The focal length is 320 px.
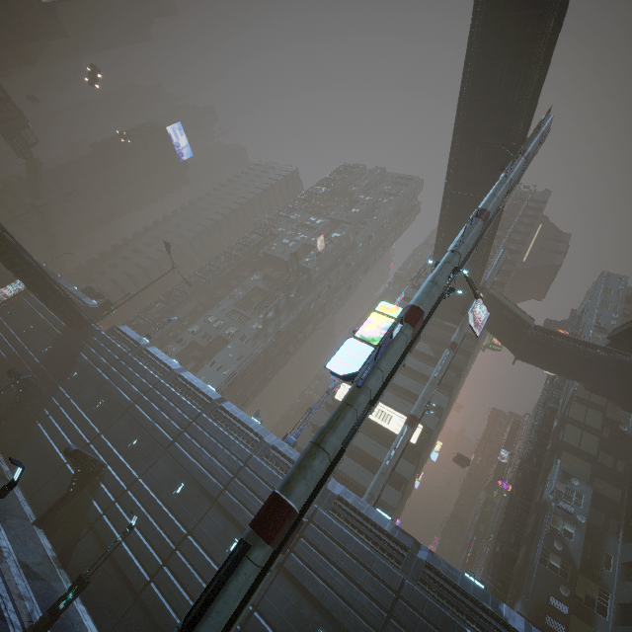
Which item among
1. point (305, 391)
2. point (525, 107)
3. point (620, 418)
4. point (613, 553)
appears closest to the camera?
point (525, 107)

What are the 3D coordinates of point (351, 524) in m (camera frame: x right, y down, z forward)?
(2.20, 13.13, 19.86)

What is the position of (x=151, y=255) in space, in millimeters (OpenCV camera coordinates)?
(-37300, -13777, 71688)

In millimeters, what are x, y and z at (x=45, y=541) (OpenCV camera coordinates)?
(-17775, 14850, 20797)

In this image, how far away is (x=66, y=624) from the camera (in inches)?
640

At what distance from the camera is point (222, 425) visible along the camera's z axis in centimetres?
2553

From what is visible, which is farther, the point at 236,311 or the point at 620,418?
the point at 236,311

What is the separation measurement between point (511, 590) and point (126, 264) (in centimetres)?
8177

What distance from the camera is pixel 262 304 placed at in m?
58.1

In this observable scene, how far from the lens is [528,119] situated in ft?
82.5

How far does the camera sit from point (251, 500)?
21.0m

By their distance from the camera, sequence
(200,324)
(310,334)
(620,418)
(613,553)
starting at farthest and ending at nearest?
1. (310,334)
2. (200,324)
3. (620,418)
4. (613,553)

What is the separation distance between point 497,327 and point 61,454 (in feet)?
147

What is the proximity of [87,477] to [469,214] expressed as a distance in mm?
39975

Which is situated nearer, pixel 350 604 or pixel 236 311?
pixel 350 604

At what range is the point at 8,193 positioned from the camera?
225ft

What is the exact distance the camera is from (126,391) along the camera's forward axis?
28578 mm

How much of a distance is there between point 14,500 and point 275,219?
64.3 m

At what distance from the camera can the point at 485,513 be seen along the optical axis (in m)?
46.5

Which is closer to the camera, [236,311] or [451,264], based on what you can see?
[451,264]

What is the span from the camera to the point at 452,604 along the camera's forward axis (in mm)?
16844

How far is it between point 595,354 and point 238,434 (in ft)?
113

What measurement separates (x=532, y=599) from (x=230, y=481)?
2455 centimetres
